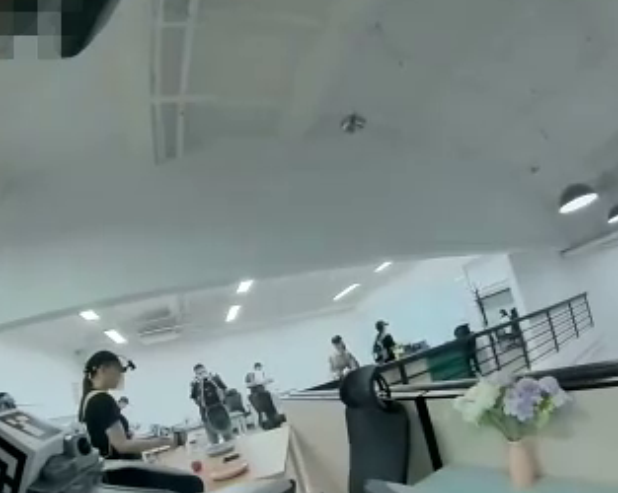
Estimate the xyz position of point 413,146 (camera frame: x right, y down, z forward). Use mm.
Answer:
(1271, -1283, 3686)

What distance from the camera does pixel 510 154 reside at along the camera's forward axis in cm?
389.3

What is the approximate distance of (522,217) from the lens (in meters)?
4.385

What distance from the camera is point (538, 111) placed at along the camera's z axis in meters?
3.123

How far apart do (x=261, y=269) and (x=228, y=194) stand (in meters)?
0.778

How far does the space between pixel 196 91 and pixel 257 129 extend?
72.8 centimetres

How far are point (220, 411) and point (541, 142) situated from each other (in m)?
5.709

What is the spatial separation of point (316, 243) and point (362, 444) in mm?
2070

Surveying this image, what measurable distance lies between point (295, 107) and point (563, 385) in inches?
114.87

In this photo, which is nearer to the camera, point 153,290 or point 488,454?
point 488,454

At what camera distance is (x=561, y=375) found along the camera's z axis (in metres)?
0.533

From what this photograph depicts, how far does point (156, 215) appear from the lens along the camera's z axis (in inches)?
98.79

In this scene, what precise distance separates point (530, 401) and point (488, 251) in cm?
401.4

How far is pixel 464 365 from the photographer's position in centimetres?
319.0

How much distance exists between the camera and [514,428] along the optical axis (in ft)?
1.747

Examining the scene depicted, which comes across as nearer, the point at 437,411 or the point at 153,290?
the point at 437,411

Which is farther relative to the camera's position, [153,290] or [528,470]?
[153,290]

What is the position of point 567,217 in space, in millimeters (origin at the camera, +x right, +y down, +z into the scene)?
(4894, -860, 4750)

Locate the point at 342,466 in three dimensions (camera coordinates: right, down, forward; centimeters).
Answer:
(18.9, 126.3, 140.1)

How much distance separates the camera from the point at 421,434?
0.870 metres

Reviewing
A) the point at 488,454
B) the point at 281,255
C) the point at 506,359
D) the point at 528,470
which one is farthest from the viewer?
the point at 506,359

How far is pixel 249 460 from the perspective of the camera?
1.413m

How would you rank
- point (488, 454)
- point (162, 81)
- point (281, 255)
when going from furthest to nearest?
point (281, 255) > point (162, 81) > point (488, 454)
